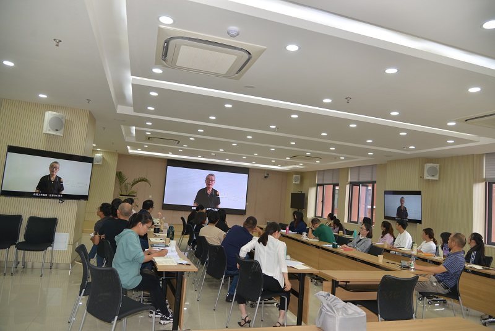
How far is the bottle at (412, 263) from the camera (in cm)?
431.8
